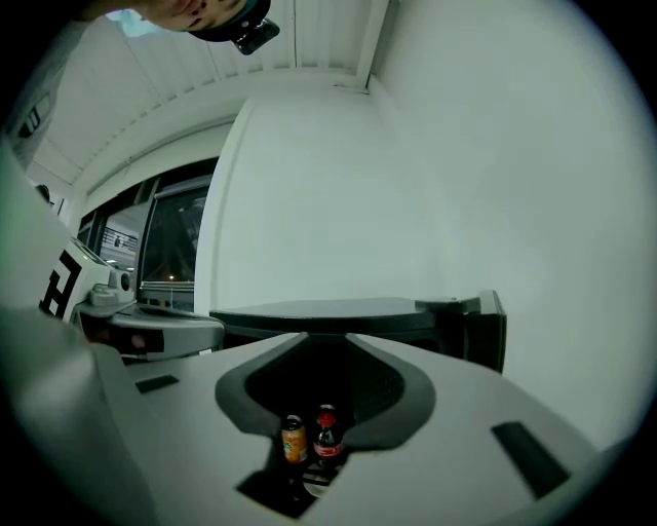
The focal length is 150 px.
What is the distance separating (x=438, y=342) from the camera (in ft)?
0.506

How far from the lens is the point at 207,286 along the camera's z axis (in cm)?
54.6

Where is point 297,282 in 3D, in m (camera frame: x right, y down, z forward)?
(-0.121, 0.082, 0.590)

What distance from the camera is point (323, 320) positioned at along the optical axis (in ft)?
0.553

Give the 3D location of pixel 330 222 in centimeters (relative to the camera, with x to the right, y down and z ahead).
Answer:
(0.7, -16.2, 64.3)

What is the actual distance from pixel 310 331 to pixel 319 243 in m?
0.479

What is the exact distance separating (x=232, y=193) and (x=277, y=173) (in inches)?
9.61

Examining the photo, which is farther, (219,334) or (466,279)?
(466,279)

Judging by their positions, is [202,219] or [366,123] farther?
[366,123]

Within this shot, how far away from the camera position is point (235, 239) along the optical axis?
61.2cm

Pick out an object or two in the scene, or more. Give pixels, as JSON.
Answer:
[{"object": "dark glazed window", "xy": [174, 241]}, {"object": "white slatted ceiling", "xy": [318, 40]}]

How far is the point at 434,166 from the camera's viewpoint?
52.0 cm

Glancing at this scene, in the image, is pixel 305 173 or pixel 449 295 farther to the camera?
pixel 305 173

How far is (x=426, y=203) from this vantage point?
58.9 centimetres

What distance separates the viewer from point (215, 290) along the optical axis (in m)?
0.565

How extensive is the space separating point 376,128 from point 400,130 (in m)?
0.184

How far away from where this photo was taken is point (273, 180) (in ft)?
2.208

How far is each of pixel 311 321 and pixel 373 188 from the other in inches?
27.66
